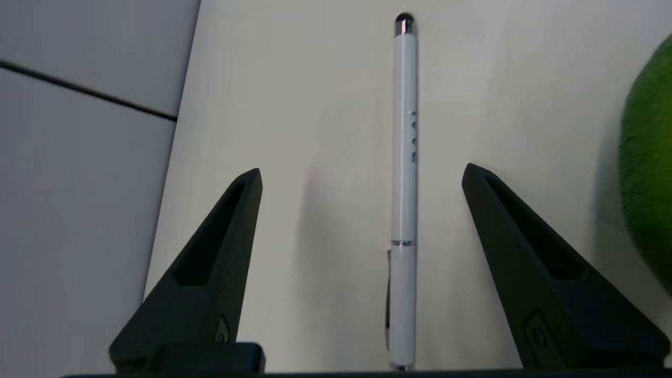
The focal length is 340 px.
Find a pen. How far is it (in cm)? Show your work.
Position in the image: (404, 173)
Edge pixels: (391, 191), (417, 192)
Apparent size = √((417 - 391)² + (192 - 191)²) = 26 px
Actual size ≈ 1.0 cm
Depth = focal length · actual size / apparent size = 340 · 1.0 / 26 = 13.1 cm
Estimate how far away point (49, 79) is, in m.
0.144
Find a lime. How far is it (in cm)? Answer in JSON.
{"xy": [648, 173], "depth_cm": 6.9}
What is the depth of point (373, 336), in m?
0.138
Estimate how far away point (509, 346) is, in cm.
11.8
